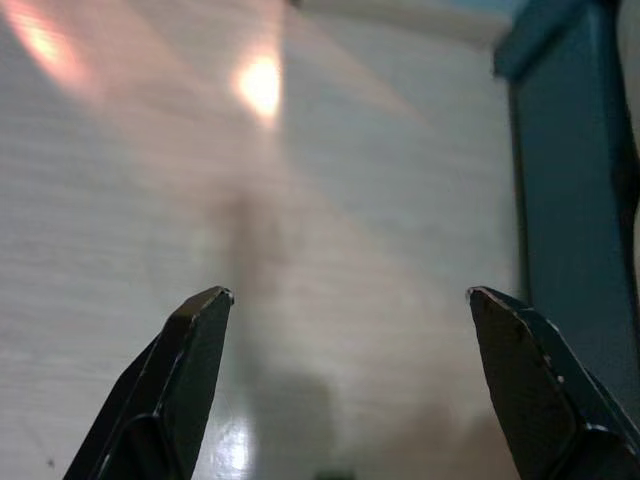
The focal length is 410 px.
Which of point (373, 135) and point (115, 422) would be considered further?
point (373, 135)

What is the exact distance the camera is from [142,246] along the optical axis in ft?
2.04

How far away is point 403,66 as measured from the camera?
2.786 ft

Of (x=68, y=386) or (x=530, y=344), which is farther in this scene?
(x=68, y=386)

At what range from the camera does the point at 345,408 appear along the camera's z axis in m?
0.56

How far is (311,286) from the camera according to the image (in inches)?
24.61

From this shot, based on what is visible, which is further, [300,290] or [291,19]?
[291,19]

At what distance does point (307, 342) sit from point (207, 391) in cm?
51.0

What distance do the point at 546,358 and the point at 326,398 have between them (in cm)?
52.9

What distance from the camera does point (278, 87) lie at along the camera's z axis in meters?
0.78

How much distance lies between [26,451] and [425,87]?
87.3 centimetres

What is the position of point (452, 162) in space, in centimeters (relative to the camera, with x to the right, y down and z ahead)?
(24.8, -14.7, 78.5)

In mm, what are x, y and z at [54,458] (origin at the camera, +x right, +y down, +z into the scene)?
(-321, 263, 493)

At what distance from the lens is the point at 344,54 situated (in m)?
0.84

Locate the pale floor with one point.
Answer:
(300,200)

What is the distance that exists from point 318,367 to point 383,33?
63.9 centimetres

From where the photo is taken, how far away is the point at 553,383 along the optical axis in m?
0.07

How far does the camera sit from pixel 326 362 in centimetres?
58.1
